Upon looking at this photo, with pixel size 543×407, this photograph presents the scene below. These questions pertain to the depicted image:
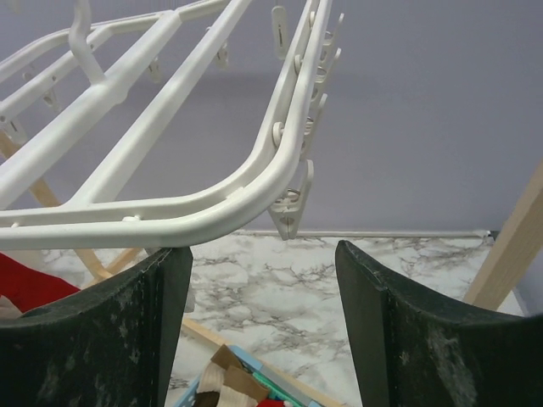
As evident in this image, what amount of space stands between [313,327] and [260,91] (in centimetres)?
41.2

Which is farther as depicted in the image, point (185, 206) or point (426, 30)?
point (426, 30)

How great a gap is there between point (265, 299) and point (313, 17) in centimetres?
51.2

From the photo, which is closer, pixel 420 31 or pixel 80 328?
pixel 80 328

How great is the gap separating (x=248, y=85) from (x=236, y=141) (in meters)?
0.111

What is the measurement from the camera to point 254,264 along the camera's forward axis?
0.696 meters

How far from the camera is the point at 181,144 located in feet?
2.032

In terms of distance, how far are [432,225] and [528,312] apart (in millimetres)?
227

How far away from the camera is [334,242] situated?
721 millimetres

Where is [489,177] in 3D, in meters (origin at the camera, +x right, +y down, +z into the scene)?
(0.403, -0.053, 0.617)

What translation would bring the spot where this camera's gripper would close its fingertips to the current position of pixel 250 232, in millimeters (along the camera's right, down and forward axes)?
(-48, 42, 618)

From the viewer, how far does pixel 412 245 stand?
2.285 ft

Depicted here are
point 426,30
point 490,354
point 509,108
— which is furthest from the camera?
point 509,108

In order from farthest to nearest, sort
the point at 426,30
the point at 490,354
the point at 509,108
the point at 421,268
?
1. the point at 421,268
2. the point at 509,108
3. the point at 426,30
4. the point at 490,354

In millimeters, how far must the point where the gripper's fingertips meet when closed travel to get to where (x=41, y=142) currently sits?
185

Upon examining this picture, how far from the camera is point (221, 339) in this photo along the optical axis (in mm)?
537

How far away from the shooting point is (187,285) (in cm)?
14.3

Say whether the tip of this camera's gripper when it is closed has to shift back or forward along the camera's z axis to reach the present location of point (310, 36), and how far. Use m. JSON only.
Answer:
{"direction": "forward", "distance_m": 0.065}

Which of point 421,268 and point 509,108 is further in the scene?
point 421,268

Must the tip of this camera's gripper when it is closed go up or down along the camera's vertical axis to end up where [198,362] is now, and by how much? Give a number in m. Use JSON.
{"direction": "down", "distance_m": 0.244}

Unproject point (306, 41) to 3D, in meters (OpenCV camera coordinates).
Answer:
(0.021, -0.105, 0.211)

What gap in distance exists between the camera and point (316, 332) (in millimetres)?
576

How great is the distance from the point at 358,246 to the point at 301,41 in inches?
22.17

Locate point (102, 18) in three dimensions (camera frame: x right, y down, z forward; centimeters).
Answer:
(-24.5, -26.7, 46.8)

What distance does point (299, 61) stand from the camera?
7.53 inches

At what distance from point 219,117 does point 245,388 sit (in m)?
0.424

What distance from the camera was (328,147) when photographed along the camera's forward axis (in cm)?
59.9
